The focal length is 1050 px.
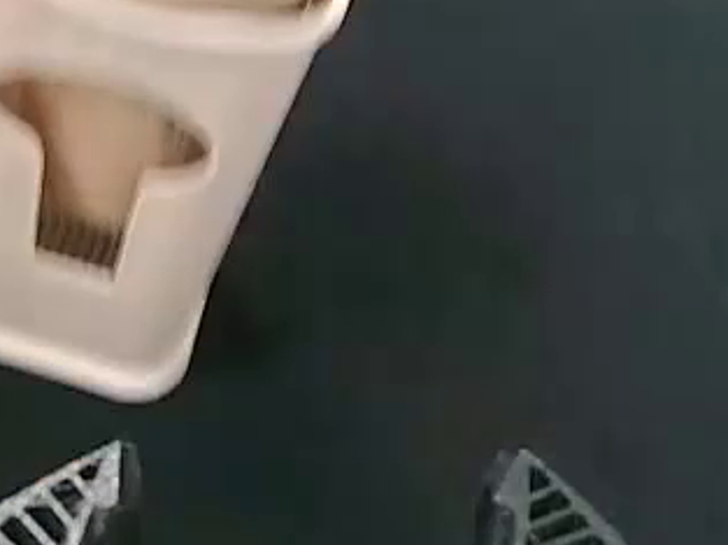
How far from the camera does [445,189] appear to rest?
0.36m

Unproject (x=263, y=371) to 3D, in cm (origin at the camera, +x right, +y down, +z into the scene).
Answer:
(-2.9, 2.9, 31.0)

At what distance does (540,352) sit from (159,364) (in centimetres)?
12.1

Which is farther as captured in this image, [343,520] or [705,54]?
[705,54]

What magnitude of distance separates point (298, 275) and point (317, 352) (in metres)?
0.03

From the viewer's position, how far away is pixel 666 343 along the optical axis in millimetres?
360

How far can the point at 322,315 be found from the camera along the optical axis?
325 millimetres

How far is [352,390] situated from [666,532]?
3.98 inches

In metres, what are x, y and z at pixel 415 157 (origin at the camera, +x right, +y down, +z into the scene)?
(0.017, -0.039, 0.365)

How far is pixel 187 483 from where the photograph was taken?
0.29 m

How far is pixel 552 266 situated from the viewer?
14.20 inches

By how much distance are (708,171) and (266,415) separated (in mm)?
196

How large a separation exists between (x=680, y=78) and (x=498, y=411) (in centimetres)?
16.8

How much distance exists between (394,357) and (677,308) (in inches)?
4.07

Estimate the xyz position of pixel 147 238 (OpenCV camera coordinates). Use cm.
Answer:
(-5.4, -0.9, 25.9)

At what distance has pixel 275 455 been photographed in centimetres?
29.9

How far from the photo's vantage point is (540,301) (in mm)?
353

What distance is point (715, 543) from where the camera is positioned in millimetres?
331

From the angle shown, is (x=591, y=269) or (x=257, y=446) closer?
(x=257, y=446)

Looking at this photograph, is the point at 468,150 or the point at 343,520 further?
the point at 468,150

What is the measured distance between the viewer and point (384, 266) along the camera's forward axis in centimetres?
34.0
